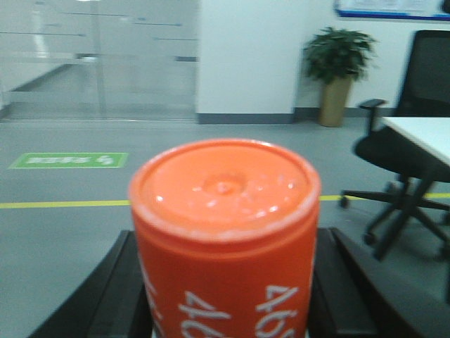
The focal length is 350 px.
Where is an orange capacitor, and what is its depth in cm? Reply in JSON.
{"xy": [225, 233], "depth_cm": 6.6}
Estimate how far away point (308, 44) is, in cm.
313.7
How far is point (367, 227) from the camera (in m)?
1.77
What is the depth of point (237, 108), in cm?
328.7
